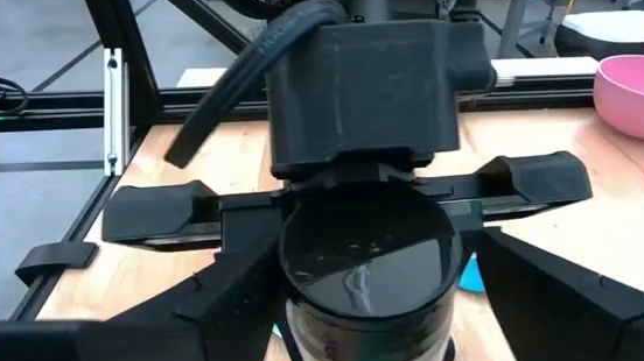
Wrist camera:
Depth order question: does pixel (77, 19) come after pixel (401, 296) going away from the camera?
Answer:
yes
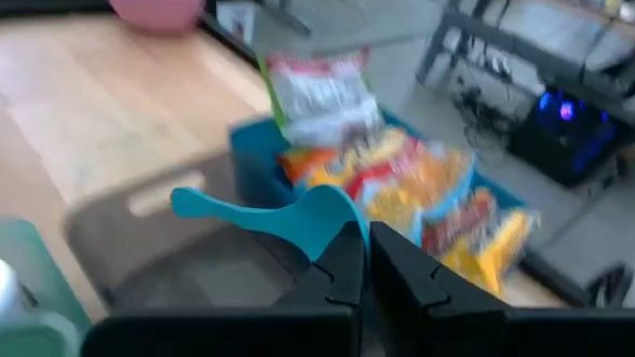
Depth order question: does pixel (457, 294) come after pixel (581, 76) going away from the camera?
Answer:
no
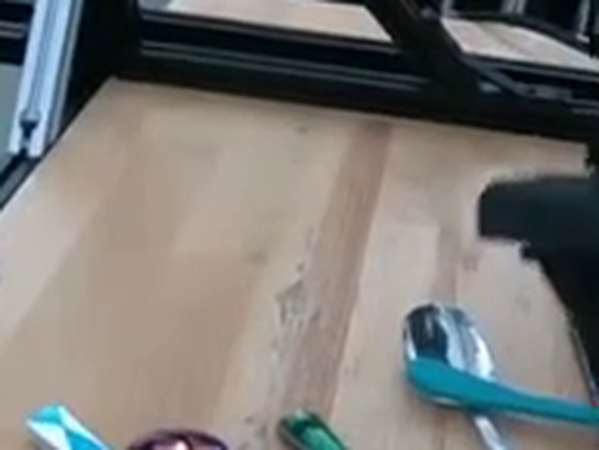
Depth order question: does pixel (299, 175) come after pixel (54, 398) going away from the camera?
Answer:
yes
